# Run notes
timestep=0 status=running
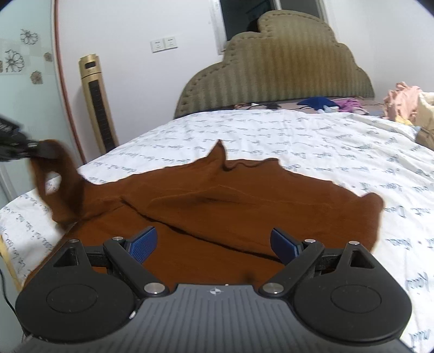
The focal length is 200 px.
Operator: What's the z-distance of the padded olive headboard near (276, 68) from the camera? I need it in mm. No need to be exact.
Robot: The camera is 1272 millimeters from the padded olive headboard near (276, 68).
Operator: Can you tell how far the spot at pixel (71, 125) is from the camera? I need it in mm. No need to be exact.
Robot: Maybe 1093 millimeters.
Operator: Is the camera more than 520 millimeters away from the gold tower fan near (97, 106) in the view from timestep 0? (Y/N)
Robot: Y
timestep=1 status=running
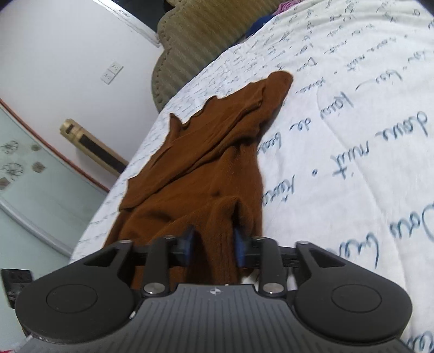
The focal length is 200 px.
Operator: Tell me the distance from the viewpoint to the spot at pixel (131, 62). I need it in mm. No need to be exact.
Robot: Roughly 1193 millimeters from the viewpoint.
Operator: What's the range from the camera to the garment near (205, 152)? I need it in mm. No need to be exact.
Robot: The camera is 273 millimeters from the garment near (205, 152).
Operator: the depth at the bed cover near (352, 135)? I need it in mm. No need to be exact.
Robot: Depth: 130 millimeters.
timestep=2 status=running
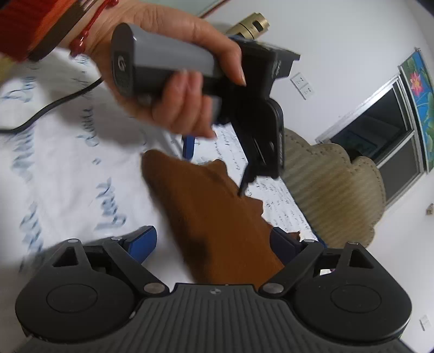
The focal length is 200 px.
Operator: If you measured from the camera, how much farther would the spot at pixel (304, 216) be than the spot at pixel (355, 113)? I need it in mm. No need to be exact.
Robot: 316 millimeters farther.
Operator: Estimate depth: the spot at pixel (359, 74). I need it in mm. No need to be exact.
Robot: Roughly 1008 millimeters from the viewpoint.
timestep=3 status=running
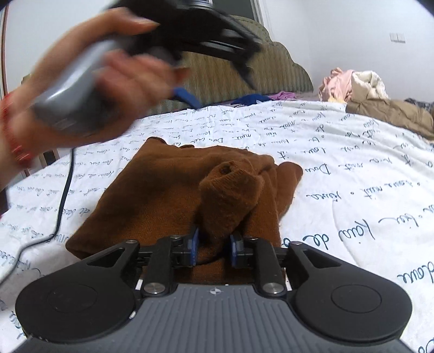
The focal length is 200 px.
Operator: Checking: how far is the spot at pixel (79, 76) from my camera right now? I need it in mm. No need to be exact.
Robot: The spot at pixel (79, 76) sits about 85 millimeters away.
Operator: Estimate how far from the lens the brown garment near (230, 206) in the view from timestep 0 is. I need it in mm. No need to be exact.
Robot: The depth is 284 millimeters.
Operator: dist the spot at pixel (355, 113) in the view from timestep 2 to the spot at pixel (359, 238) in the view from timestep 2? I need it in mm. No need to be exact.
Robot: Roughly 1195 millimeters in a straight line.
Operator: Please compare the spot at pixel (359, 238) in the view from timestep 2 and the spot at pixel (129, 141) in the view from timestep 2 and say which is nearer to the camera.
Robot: Going with the spot at pixel (129, 141) in the view from timestep 2.
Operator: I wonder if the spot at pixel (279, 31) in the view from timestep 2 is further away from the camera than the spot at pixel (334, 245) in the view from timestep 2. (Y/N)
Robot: N
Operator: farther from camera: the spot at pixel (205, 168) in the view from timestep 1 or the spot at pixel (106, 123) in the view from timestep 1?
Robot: The spot at pixel (106, 123) in the view from timestep 1 lies farther out.
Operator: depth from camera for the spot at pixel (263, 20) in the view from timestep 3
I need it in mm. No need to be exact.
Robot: The camera is 1445 millimeters from the spot at pixel (263, 20) in the view from timestep 3.
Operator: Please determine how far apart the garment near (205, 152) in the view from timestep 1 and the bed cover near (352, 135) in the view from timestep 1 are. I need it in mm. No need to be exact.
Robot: Best guess: 188 millimeters.
